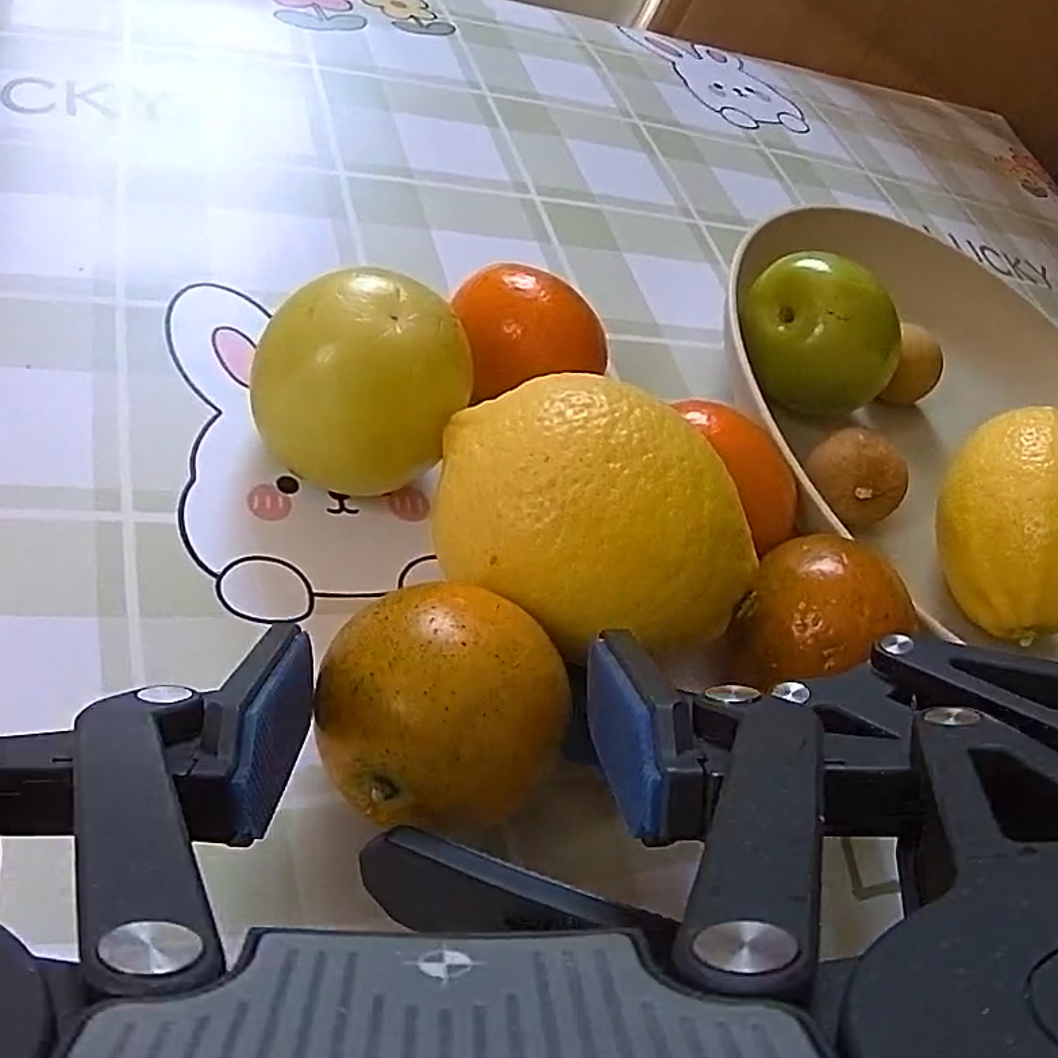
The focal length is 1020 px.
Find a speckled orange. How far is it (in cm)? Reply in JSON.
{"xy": [442, 703], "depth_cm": 14.2}
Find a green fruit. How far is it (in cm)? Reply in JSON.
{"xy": [820, 331], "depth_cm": 26.0}
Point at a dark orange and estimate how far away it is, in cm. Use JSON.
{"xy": [827, 615], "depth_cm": 19.2}
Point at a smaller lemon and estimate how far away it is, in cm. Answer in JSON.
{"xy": [1030, 520], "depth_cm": 22.3}
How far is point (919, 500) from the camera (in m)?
0.278
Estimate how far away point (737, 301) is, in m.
0.275
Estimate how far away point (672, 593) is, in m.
0.176
